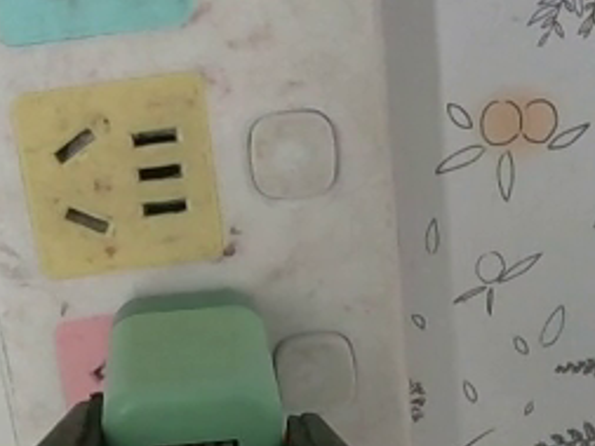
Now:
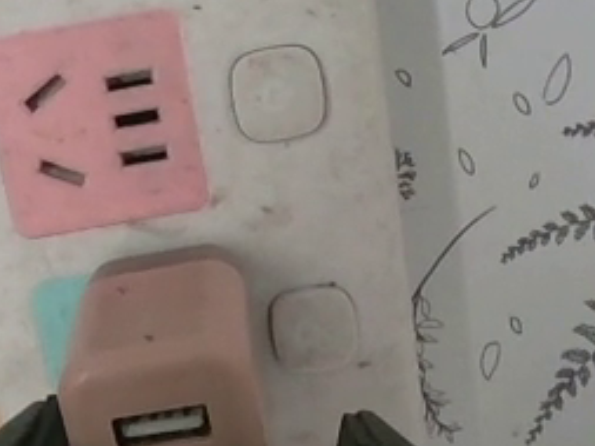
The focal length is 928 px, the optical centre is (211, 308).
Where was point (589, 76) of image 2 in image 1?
[580, 324]
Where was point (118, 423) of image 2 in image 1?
moved
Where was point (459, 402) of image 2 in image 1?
out of view
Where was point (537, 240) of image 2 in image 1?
out of view
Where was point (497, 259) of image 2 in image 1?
out of view
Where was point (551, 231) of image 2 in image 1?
out of view
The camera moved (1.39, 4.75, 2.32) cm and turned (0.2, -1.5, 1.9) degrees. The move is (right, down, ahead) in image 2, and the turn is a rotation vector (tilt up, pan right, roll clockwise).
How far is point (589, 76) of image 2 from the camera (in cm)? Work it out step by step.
In image 1: (580, 324)
Lens distortion: small
With the camera's turn undone = (580, 324) rotated by (-0.2, 1.5, -1.9) degrees = (609, 315)
Shift in y = 315 - 76 = 239 px
Pixels from centre = 315 - 308 = 7 px
Depth = (focal length * move down - pixels from centre * move ahead) / shift = (928 * 4.75 - 7 * 2.32) / 239 = (4408 - 16.24) / 239 = 4391.76 / 239 = 18.4 cm
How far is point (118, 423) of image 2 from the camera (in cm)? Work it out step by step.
In image 1: it moved, so can't triangulate
Depth ≈ 12.2 cm
